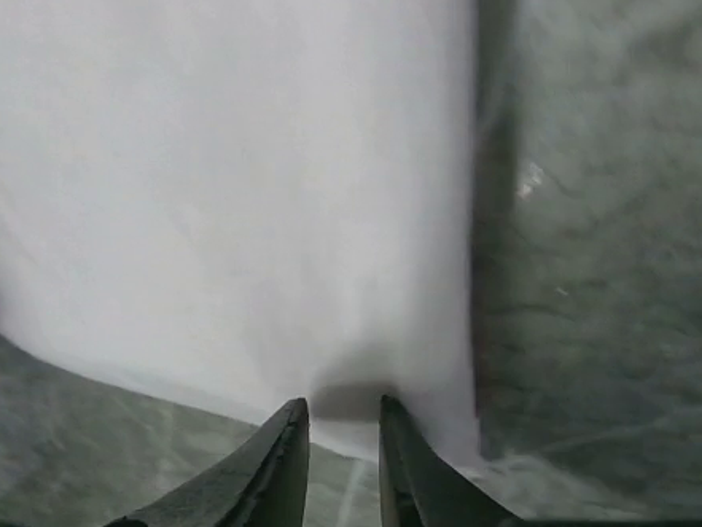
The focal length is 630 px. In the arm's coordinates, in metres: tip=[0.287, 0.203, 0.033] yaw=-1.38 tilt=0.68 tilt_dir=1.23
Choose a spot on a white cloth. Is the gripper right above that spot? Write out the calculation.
White cloth: pixel (195, 166)
Where the gripper would land: (363, 397)
Offset right in the picture ≈ -0.043 m
Offset up in the picture ≈ 0.052 m
Picture right, in the arm's axes = (cos(yaw), sin(yaw)) = (cos(-1.38), sin(-1.38)) = (0.190, -0.982)
Picture up, in the arm's axes = (-sin(yaw), cos(yaw)) = (0.982, 0.190)
Move = offset right × picture right + offset up × picture up = -0.043 × (0.190, -0.982) + 0.052 × (0.982, 0.190) = (0.043, 0.052) m
Goal = tip + move = (0.287, 0.203) + (0.043, 0.052) = (0.330, 0.255) m
Length of the move = √(0.043² + 0.052²) = 0.067 m
Lined up (within 0.02 m)? 0.067 ≥ 0.02, so no
